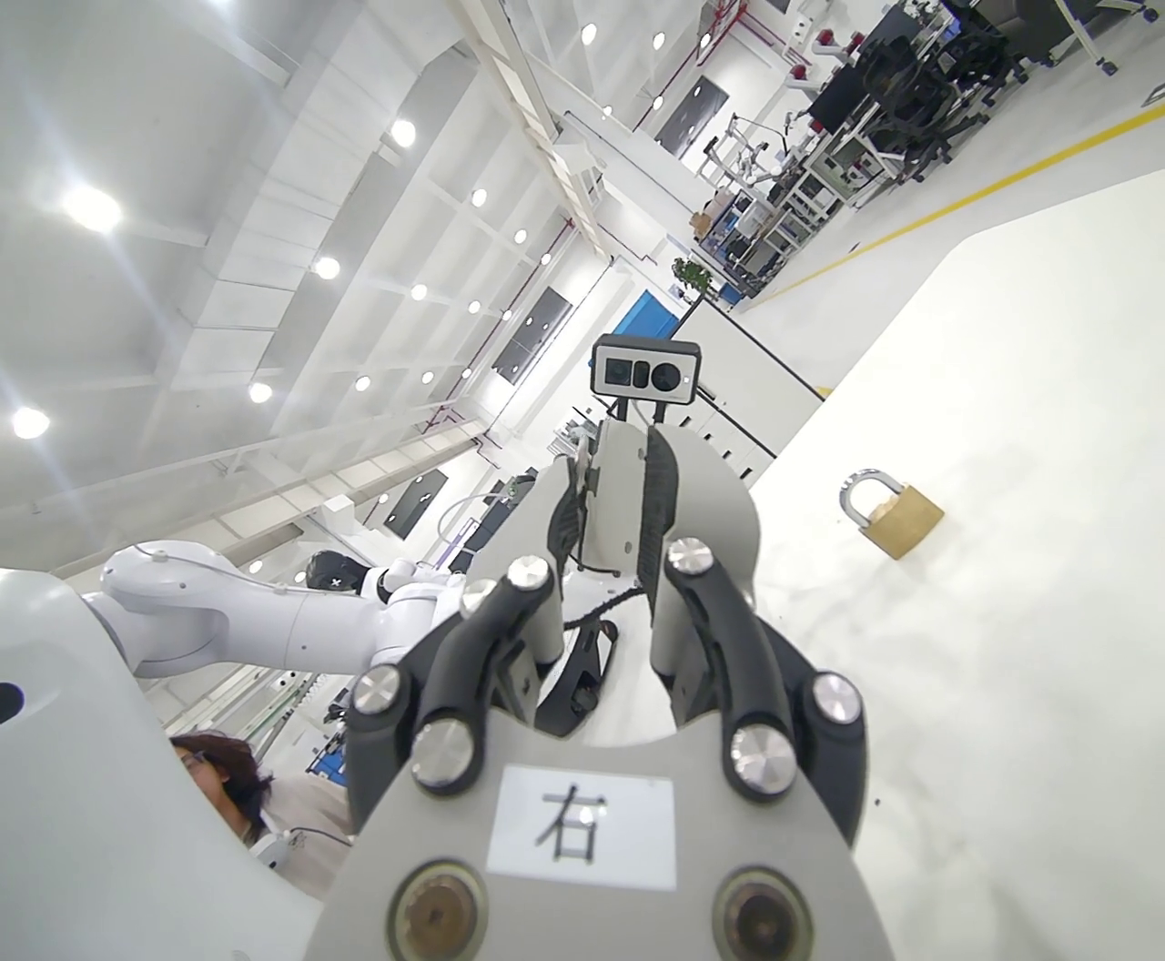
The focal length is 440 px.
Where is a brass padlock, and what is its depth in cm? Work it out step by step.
Position in the image: (896, 525)
Edge pixels: (864, 535), (904, 486)
Size in pixels = sqrt((904 - 864)**2 + (535 - 486)**2) = 63 px
Physical size ~ 4.2 cm
Distance = focal length * physical size / size in pixels = 440 * 4.2 / 63 = 29.3 cm
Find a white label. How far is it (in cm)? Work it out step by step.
Position in the image: (560, 825)
Edge pixels: (495, 819), (674, 836)
Size in pixels = sqrt((674 - 495)**2 + (836 - 819)**2) = 180 px
Physical size ~ 2.4 cm
Distance = focal length * physical size / size in pixels = 440 * 2.4 / 180 = 5.9 cm
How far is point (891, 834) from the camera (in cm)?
18.9
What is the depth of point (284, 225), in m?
3.47
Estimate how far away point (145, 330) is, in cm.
338.3
